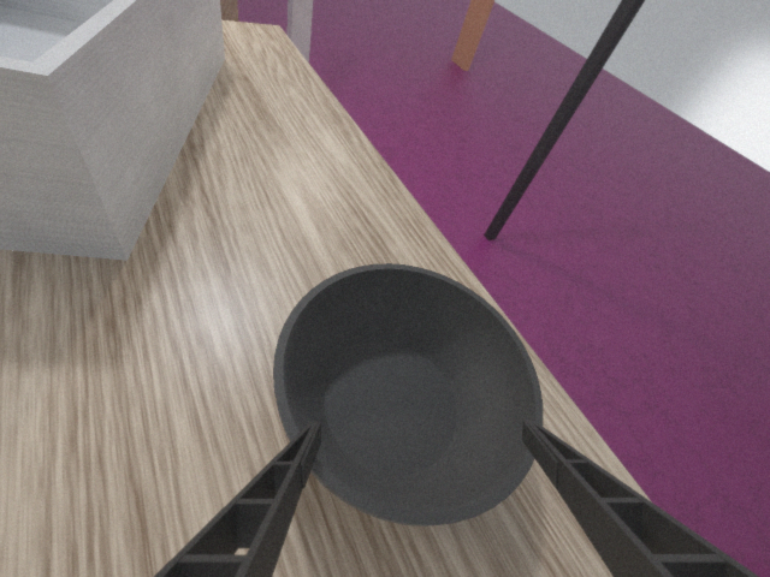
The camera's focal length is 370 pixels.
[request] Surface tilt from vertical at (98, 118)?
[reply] 0°
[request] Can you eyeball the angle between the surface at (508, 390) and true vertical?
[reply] 20°
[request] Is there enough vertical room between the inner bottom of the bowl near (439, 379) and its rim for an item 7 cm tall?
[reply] no
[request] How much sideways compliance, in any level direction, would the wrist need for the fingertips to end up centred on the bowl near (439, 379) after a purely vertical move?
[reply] 4 cm
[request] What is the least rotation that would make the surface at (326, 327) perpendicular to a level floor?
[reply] 30°
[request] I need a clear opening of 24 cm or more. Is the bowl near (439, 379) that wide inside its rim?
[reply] no
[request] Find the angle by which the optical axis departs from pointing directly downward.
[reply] 42°
